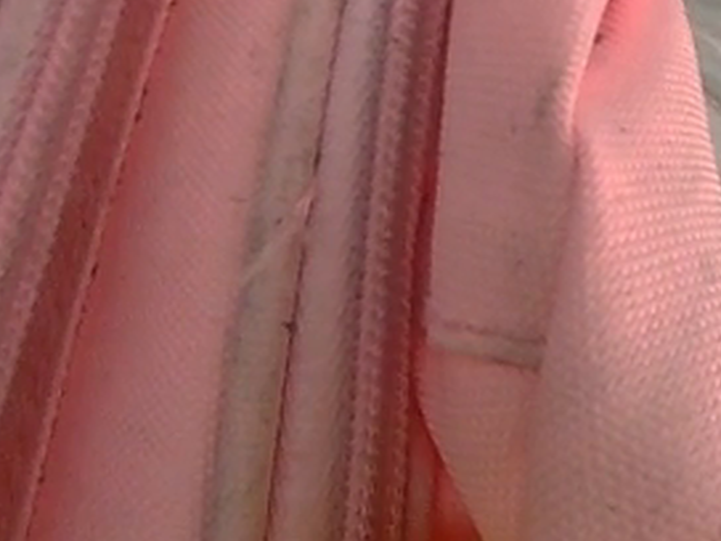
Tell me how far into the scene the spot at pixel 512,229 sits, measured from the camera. The camera is 8.4 centimetres from the spot at pixel 512,229.
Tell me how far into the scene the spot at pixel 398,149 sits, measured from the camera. The camera is 9.8 centimetres from the spot at pixel 398,149.
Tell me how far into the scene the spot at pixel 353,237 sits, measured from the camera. The camera is 9.6 centimetres from the spot at pixel 353,237.
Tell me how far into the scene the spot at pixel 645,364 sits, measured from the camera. The camera is 7.1 centimetres from the spot at pixel 645,364.
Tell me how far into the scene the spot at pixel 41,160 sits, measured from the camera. The camera is 10.8 centimetres from the spot at pixel 41,160.
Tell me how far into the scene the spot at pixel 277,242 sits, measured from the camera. The camera is 10.2 centimetres from the spot at pixel 277,242.
